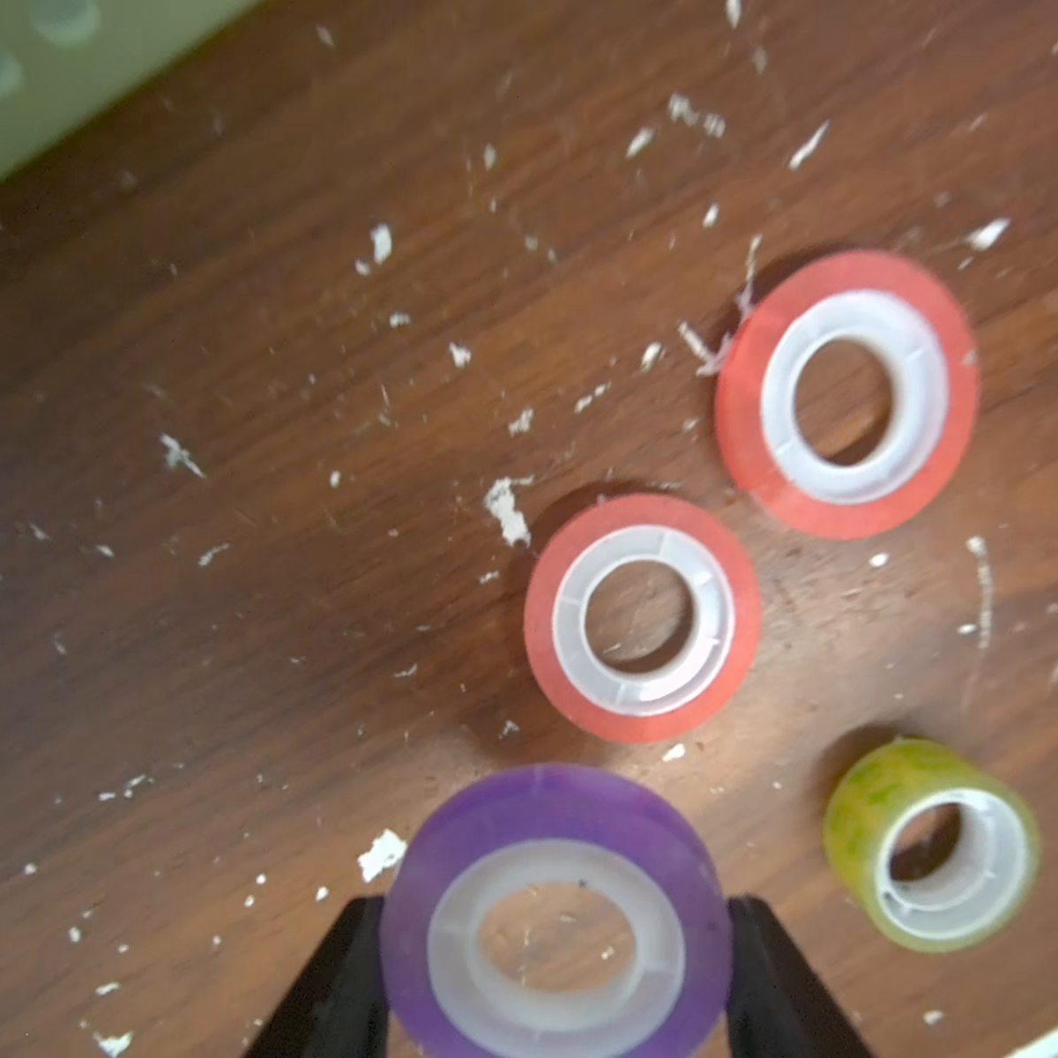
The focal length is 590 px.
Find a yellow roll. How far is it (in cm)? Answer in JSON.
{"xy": [949, 909], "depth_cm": 13.9}
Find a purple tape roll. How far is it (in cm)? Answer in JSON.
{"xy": [550, 824], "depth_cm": 8.1}
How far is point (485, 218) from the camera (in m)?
0.119
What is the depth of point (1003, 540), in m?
0.140
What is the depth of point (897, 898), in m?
0.137
